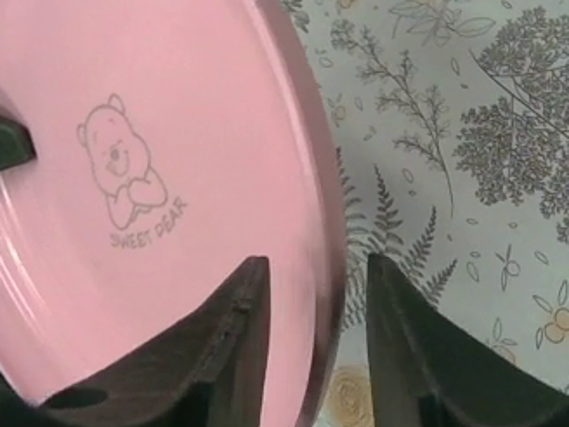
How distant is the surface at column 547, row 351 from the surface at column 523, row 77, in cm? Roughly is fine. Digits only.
12
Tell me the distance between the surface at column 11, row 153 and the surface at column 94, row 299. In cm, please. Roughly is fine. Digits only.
6
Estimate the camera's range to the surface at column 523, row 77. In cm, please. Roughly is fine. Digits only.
30
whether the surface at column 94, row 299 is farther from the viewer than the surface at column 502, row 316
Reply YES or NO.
NO
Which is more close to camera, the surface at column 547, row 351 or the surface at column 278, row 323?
surface at column 278, row 323
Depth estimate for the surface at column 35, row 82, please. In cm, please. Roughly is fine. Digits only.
23
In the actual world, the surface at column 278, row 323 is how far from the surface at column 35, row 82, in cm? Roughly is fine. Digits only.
12
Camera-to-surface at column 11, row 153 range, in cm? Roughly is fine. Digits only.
24
